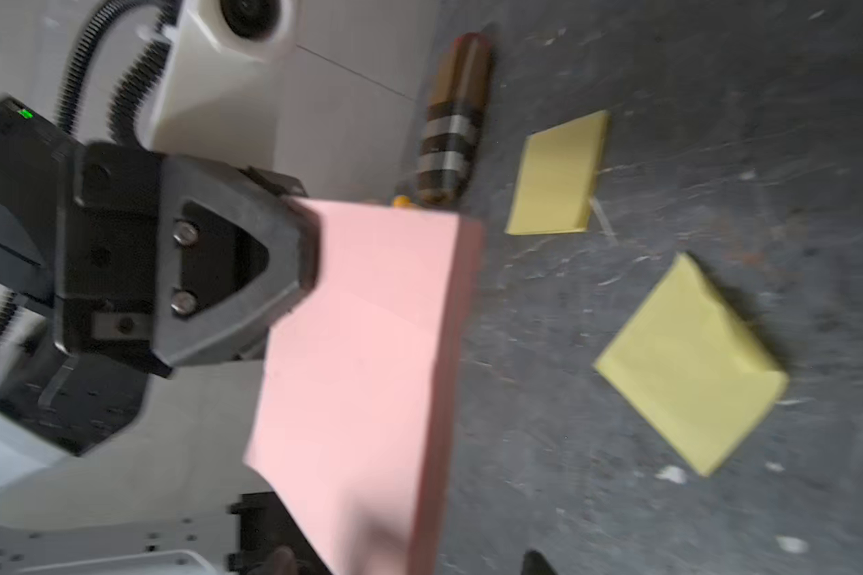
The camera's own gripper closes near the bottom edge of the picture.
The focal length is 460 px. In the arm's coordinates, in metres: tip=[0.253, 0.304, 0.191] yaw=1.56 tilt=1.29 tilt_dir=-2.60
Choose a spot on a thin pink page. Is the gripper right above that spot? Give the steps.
Thin pink page: at (349, 449)
Where the gripper would land: (416, 571)
Error right in the image ~ -0.001 m
Error up in the image ~ 0.021 m
Image right, in the arm's axes = (cos(yaw), sin(yaw)) = (cos(1.56), sin(1.56)) = (0.011, 1.000)
Image up, in the arm's axes = (-sin(yaw), cos(yaw)) = (-1.000, 0.011)
Move = error right * image right + error up * image up = -0.001 * (0.011, 1.000) + 0.021 * (-1.000, 0.011) = (-0.021, -0.001) m
Goal = tip + move = (0.253, 0.304) + (-0.021, -0.001) = (0.232, 0.303) m
Distance to move = sqrt((-0.021)**2 + (-0.001)**2) = 0.021 m
Lined up (within 0.02 m)? 0.021 >= 0.02, so no
